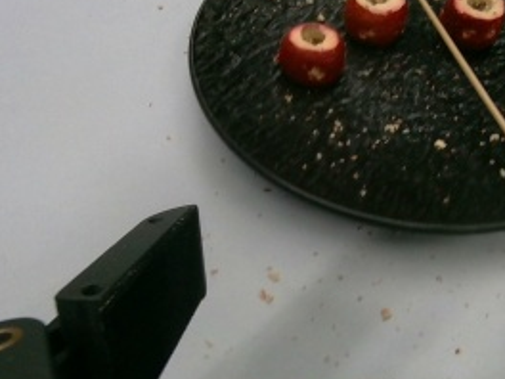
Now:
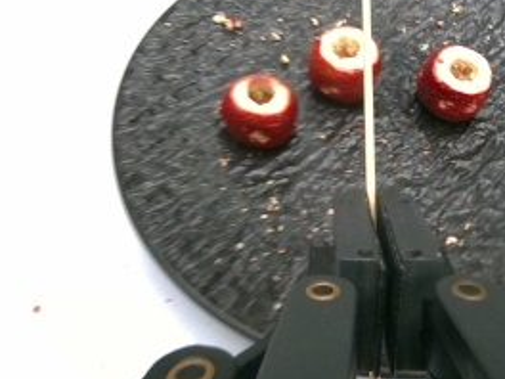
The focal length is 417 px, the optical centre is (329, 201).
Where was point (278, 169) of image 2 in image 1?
[334, 100]
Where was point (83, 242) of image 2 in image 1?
[175, 179]
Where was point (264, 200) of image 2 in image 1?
[329, 123]
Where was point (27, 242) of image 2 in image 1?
[127, 184]
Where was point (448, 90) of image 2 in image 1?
[470, 19]
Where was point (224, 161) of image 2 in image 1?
[289, 98]
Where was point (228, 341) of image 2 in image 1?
[318, 240]
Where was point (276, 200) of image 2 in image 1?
[339, 123]
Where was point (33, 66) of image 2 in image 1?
[99, 50]
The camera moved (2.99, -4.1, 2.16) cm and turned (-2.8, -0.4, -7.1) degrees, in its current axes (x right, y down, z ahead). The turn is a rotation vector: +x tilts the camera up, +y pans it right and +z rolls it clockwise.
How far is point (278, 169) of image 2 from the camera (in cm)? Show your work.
Same point in image 1: (334, 100)
Lens distortion: small
Without the rotation = (334, 100) rotated by (2.8, 0.4, 7.1) degrees = (351, 80)
Disparity in y = 80 - 169 = -89 px
Pixels from centre = 80 - 201 = -121 px
Depth = (focal length * move down - pixels from centre * move ahead) / disparity = (417 * (-4.1) - (-121) * 2.16) / (-89) = (-1709.7 - (-261.36)) / (-89) = -1448.34 / (-89) = 16.3 cm
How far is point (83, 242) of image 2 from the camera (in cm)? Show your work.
Same point in image 1: (175, 179)
Lens distortion: small
Without the rotation = (175, 179) rotated by (2.8, 0.4, 7.1) degrees = (183, 140)
Disparity in y = 140 - 242 = -102 px
Pixels from centre = 140 - 201 = -61 px
Depth = (focal length * move down - pixels from centre * move ahead) / disparity = (417 * (-4.1) - (-61) * 2.16) / (-102) = (-1709.7 - (-131.76)) / (-102) = -1577.94 / (-102) = 15.5 cm
